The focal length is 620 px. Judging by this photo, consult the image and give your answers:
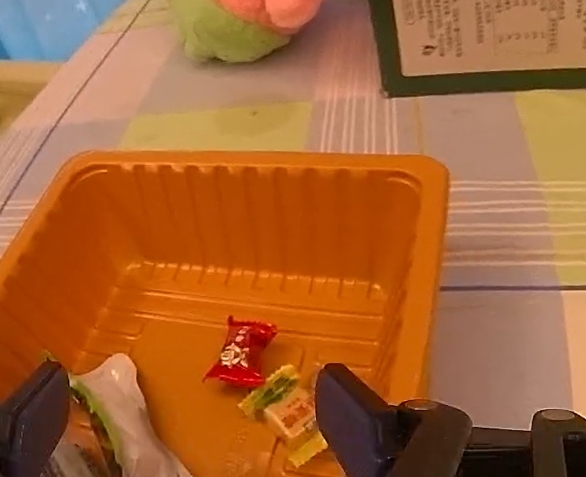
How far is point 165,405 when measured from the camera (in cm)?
30.3

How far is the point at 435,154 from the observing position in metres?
0.397

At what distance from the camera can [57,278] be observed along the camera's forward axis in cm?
32.4

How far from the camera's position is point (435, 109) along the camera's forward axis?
1.409ft

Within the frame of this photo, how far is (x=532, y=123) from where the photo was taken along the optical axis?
401mm

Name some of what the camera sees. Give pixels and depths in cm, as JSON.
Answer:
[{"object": "green box", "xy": [504, 7], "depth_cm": 38.7}, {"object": "orange tray", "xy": [262, 183], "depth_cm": 32.1}]

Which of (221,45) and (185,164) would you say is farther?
(221,45)

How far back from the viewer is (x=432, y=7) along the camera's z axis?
0.395m

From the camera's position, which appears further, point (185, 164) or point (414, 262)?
point (185, 164)

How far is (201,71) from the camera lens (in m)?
0.529

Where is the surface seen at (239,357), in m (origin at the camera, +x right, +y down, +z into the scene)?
(-0.025, 0.056, 0.292)

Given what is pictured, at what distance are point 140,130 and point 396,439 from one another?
425 millimetres

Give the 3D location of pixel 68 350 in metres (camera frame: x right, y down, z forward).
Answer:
(-0.122, 0.062, 0.325)

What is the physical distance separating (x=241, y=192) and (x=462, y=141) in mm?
163

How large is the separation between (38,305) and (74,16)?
0.984 metres

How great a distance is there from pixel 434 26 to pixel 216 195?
0.648 ft

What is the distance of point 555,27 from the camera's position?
1.277 ft

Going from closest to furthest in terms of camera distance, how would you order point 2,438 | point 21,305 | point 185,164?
point 2,438 < point 21,305 < point 185,164
